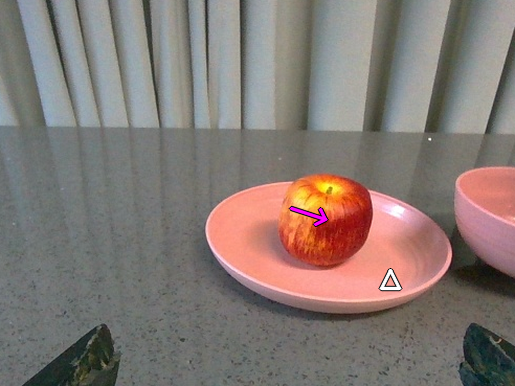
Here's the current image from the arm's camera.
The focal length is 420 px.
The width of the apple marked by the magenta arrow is 6.8 cm.
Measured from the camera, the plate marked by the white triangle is 31.9 cm away.
